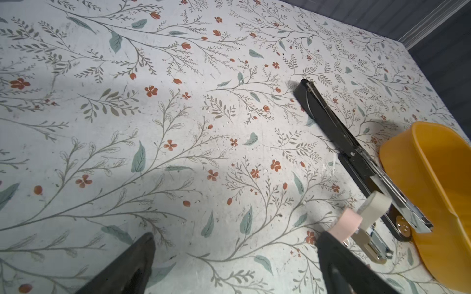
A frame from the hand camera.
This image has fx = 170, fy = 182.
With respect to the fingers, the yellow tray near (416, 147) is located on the right.
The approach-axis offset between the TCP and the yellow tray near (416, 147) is 6.4 inches.
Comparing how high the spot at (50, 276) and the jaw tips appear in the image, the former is lower.
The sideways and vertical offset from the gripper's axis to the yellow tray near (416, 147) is 11.1 inches to the right and 1.1 inches down.
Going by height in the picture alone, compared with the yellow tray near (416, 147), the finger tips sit lower.
